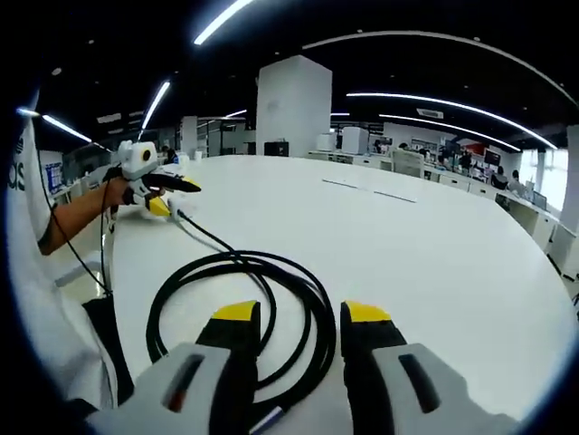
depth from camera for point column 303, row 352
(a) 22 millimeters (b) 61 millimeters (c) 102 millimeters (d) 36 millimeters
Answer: (c)
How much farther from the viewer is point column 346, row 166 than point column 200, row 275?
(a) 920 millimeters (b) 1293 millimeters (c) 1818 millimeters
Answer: (a)
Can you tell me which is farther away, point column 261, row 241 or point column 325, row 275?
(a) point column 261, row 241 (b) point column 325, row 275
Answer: (a)
